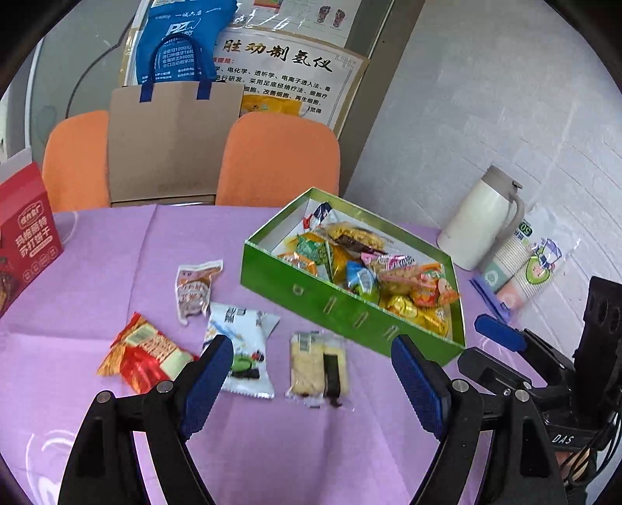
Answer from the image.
what's the gap in depth from pixel (197, 237) to pixel (163, 157)
Measure in cm.
23.1 cm.

Give the 3D distance separating pixel (304, 223) and pixel (400, 108). Measure in cm.
75.8 cm.

Determine whether pixel (400, 108) is positioned at a distance of less than 40 cm from the camera.
No.

Checking: how far is pixel (304, 223) from my camera right now (cm)?
42.2 cm.

Camera distance of pixel (119, 283) (cm)?
22.7 cm.

